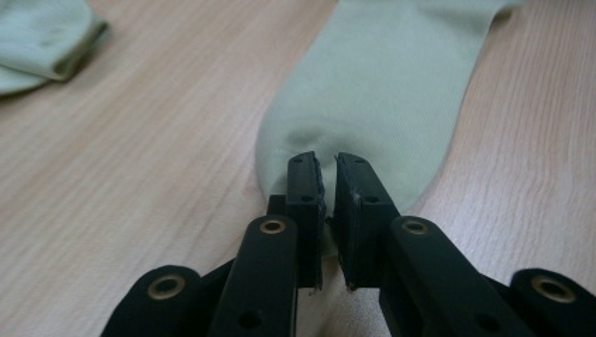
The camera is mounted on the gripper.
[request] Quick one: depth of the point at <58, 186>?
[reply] 12.1 cm
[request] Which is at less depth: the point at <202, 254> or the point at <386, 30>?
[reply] The point at <202, 254>
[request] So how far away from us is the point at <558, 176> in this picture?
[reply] 11.9 cm
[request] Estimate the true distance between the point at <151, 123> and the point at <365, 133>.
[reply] 9.3 cm
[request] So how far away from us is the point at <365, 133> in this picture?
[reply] 11.0 cm
